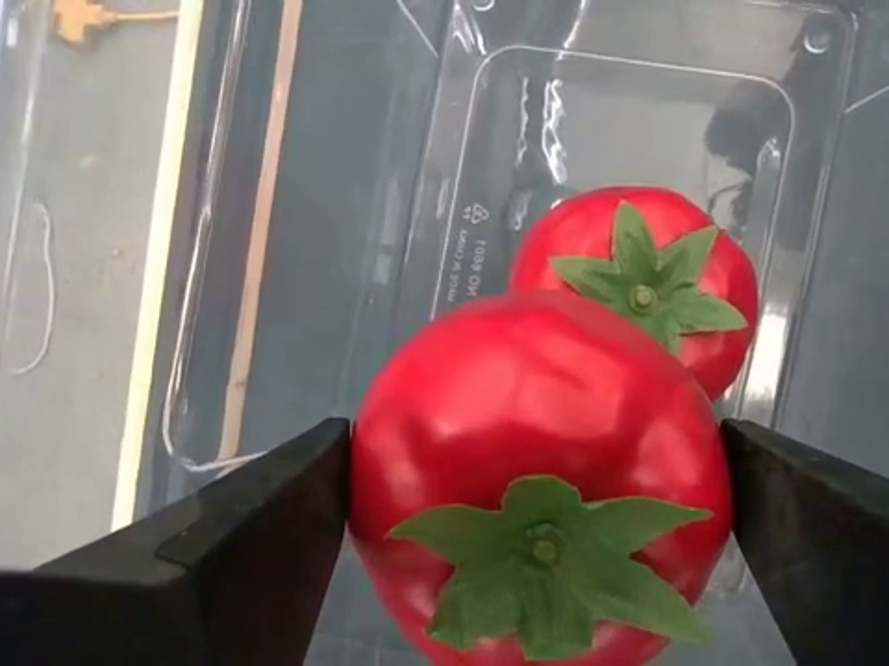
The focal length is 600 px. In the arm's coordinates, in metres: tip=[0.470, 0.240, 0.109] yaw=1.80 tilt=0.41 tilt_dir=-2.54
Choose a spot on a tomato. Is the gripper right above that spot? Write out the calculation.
Tomato: pixel (534, 407)
Spot straight below the gripper: (538, 442)
Gap right in the image ≈ 0.001 m
Gap up in the image ≈ 0.009 m
Image right, in the arm's axes = (cos(yaw), sin(yaw)) = (cos(1.80), sin(1.80)) = (-0.227, 0.974)
Image up, in the arm's axes = (-sin(yaw), cos(yaw)) = (-0.974, -0.227)
Move = gap right × image right + gap up × image up = 0.001 × (-0.227, 0.974) + 0.009 × (-0.974, -0.227) = (-0.009, -0.001) m
New position = tip + move = (0.470, 0.240) + (-0.009, -0.001) = (0.461, 0.239) m
Length of the move = √((-0.009)² + (-0.001)²) = 0.009 m
Lined up (within 0.02 m)? 0.009 < 0.02, so yes
